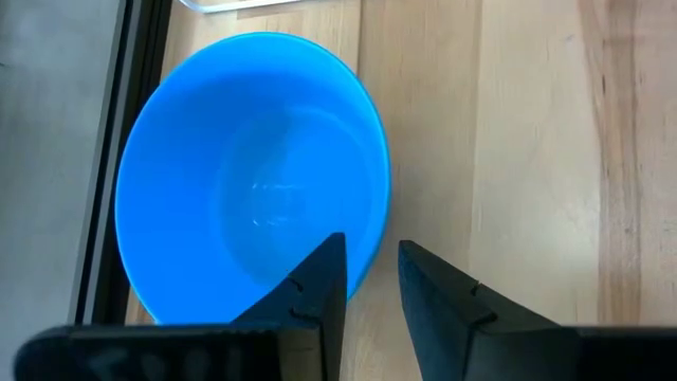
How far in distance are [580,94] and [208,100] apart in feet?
0.501

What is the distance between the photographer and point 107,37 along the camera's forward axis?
59.19 inches

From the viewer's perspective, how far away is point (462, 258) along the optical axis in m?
0.138

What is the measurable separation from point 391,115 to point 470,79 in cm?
3.6

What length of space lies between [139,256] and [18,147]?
2124 mm

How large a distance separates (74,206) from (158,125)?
1695 millimetres

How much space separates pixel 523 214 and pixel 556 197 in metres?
0.013

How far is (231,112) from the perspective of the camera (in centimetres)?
16.2

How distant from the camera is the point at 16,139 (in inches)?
65.28

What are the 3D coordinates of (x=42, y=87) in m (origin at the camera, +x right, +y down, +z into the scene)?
(-1.431, -0.510, 1.624)

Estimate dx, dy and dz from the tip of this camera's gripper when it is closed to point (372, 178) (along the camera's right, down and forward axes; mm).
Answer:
(3, -26, 36)

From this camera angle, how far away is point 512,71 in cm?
14.0

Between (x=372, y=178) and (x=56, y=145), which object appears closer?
(x=372, y=178)

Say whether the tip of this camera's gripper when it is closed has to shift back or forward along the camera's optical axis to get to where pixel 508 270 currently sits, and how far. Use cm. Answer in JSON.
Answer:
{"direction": "forward", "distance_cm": 2.2}

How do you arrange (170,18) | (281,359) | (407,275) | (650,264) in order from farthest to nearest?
(170,18)
(650,264)
(407,275)
(281,359)

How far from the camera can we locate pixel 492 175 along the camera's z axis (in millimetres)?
138

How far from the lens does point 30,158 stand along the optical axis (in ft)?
5.252

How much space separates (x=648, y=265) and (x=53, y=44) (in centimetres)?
225.3

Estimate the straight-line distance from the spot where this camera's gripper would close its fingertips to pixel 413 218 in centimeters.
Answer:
4.3

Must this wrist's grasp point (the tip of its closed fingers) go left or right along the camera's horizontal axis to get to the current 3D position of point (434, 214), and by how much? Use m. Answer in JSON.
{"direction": "right", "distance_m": 0.029}

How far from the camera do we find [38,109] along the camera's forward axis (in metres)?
1.616

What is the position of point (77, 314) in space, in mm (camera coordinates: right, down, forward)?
(-147, 67, 189)

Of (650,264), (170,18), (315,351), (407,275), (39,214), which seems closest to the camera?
(315,351)

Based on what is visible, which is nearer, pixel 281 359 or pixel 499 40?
pixel 281 359

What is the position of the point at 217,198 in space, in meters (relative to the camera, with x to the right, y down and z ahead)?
(-0.063, 0.002, 0.174)

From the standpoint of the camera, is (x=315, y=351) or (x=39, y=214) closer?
(x=315, y=351)

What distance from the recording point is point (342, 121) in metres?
0.157
